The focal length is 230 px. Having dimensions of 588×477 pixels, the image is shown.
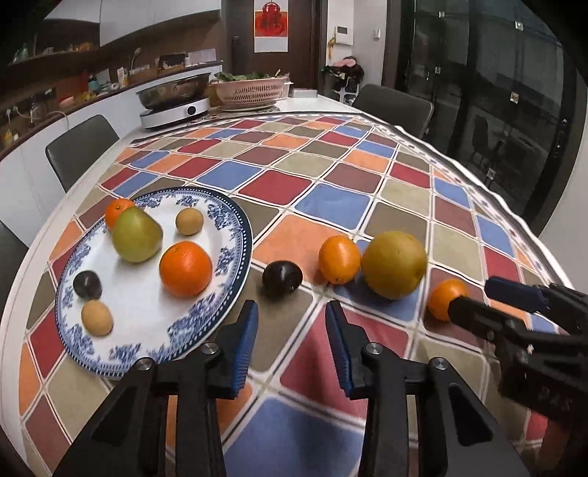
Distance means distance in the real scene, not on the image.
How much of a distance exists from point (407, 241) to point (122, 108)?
205.4 cm

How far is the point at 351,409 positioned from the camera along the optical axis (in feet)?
0.343

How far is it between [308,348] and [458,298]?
9.9cm

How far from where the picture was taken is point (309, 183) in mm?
272

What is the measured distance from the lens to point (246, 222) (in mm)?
194

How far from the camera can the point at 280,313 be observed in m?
0.151

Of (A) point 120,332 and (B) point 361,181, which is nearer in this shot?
(A) point 120,332

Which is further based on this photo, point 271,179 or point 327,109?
point 327,109

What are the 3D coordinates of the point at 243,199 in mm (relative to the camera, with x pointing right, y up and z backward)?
(-53, 56, -245)

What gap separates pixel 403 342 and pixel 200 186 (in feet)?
0.921

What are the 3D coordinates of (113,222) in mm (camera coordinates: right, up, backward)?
(-187, 28, -182)

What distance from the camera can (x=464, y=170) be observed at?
1.179ft

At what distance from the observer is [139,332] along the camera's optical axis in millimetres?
128

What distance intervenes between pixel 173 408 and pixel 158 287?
96 millimetres

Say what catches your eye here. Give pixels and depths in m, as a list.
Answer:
- big yellow pear (394, 265): 0.133 m
- pan (173, 103): 0.513 m
- dark plum (282, 277): 0.148 m
- pink basket (254, 92): 0.531 m
- blue-patterned plate (230, 257): 0.170 m
- chequered tablecloth (331, 206): 0.238 m

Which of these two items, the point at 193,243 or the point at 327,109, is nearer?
the point at 193,243

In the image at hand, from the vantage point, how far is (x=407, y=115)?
0.555m

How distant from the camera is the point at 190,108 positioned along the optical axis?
52.1 cm
